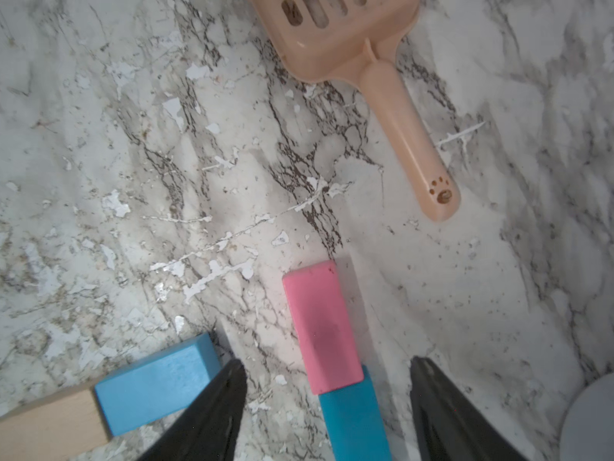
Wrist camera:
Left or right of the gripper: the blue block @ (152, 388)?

left

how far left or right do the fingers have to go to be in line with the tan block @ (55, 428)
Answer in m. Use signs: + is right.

-0.140

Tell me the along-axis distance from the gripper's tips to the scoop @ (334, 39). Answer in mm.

86

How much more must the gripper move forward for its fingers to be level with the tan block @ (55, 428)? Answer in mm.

13

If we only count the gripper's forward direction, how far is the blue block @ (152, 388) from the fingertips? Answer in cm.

2.3

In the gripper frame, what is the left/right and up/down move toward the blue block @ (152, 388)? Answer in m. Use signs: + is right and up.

(-0.090, -0.042)

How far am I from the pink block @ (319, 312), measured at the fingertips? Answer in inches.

1.6

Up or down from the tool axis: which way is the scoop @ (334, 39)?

up

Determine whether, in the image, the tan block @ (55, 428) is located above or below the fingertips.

below

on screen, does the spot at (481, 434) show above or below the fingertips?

below

